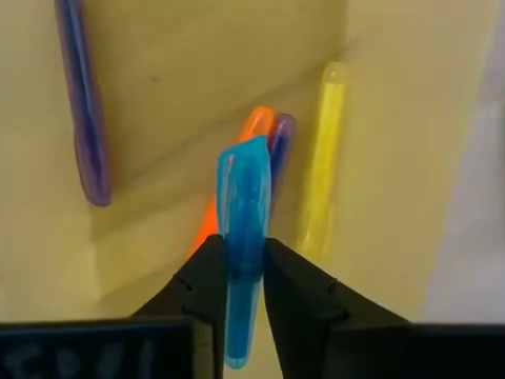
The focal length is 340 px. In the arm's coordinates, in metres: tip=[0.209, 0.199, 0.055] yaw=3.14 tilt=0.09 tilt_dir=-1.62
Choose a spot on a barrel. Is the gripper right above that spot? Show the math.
Barrel: pixel (242, 247)
Where the gripper would land: (249, 252)
Gap right in the picture ≈ -0.003 m
Gap up in the picture ≈ 0.006 m
Picture right, in the arm's axes = (cos(yaw), sin(yaw)) = (cos(3.14), sin(3.14)) = (-1.000, 0.002)
Picture up, in the arm's axes = (-sin(yaw), cos(yaw)) = (-0.002, -1.000)
Move = gap right * picture right + gap up * picture up = -0.003 * (-1.000, 0.002) + 0.006 * (-0.002, -1.000) = (0.003, -0.006) m
Goal = tip + move = (0.209, 0.199) + (0.003, -0.006) = (0.212, 0.193) m
Distance to move = sqrt(0.003^2 + (-0.006)^2) = 0.007 m
Lined up (within 0.02 m)? 0.007 < 0.02, so yes
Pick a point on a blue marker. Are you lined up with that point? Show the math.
Blue marker: pixel (244, 200)
Where the gripper would land: (249, 252)
Gap right in the picture ≈ -0.002 m
Gap up in the picture ≈ 0.019 m
Picture right, in the arm's axes = (cos(yaw), sin(yaw)) = (cos(3.14), sin(3.14)) = (-1.000, 0.002)
Picture up, in the arm's axes = (-sin(yaw), cos(yaw)) = (-0.002, -1.000)
Move = gap right * picture right + gap up * picture up = -0.002 * (-1.000, 0.002) + 0.019 * (-0.002, -1.000) = (0.002, -0.019) m
Goal = tip + move = (0.209, 0.199) + (0.002, -0.019) = (0.211, 0.180) m
Distance to move = sqrt(0.002^2 + (-0.019)^2) = 0.019 m
Lined up (within 0.02 m)? 0.019 < 0.02, so yes
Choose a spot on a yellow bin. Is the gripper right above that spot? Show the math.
Yellow bin: pixel (162, 116)
Where the gripper would land: (249, 252)
Gap right in the picture ≈ -0.033 m
Gap up in the picture ≈ 0.041 m
Picture right, in the arm's axes = (cos(yaw), sin(yaw)) = (cos(3.14), sin(3.14)) = (-1.000, 0.002)
Picture up, in the arm's axes = (-sin(yaw), cos(yaw)) = (-0.002, -1.000)
Move = gap right * picture right + gap up * picture up = -0.033 * (-1.000, 0.002) + 0.041 * (-0.002, -1.000) = (0.033, -0.041) m
Goal = tip + move = (0.209, 0.199) + (0.033, -0.041) = (0.242, 0.158) m
Distance to move = sqrt(0.033^2 + (-0.041)^2) = 0.053 m
Lined up (within 0.02 m)? 0.053 >= 0.02, so no
